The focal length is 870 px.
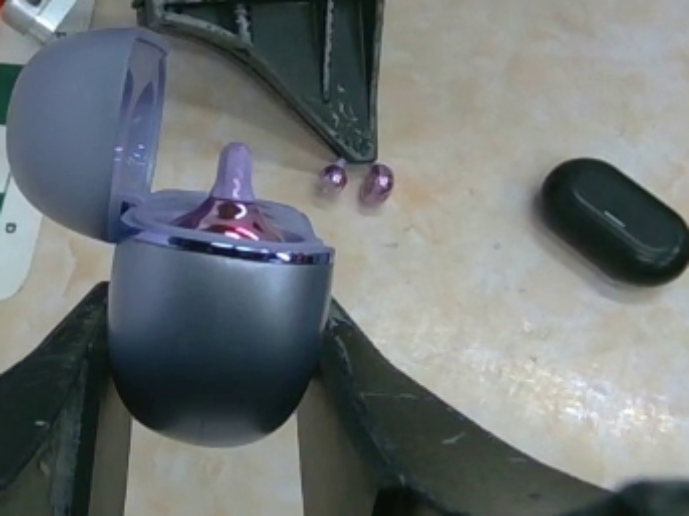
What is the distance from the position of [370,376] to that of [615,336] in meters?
0.30

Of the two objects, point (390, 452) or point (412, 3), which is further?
point (412, 3)

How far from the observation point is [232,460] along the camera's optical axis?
35.0 centimetres

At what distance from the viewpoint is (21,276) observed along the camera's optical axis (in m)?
0.37

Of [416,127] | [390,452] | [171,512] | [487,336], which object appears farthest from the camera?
[416,127]

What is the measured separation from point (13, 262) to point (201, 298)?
1.007 ft

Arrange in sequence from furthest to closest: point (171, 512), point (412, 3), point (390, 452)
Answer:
point (412, 3) > point (171, 512) > point (390, 452)

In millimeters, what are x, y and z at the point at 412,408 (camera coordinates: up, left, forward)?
(-16, -7, 96)

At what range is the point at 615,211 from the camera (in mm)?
387

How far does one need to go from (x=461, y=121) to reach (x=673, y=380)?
5.77 inches

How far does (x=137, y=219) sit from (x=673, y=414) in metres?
0.32

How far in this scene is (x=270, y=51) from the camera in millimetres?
371

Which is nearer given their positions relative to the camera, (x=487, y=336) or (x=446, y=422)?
(x=446, y=422)

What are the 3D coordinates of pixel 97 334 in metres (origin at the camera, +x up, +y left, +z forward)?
(-0.010, 0.033, 0.115)

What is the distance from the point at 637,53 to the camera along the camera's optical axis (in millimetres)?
454

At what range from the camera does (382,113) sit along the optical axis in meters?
0.43

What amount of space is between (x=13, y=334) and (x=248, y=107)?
0.15 metres

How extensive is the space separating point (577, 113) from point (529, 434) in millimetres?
161

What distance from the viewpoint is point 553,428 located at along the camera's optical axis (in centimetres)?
36.9

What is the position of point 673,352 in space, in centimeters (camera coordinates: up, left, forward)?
(-3.8, -13.5, 38.8)

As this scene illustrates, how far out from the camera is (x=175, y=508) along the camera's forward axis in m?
0.34

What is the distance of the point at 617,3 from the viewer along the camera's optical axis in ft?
1.53

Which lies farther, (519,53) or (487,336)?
(519,53)
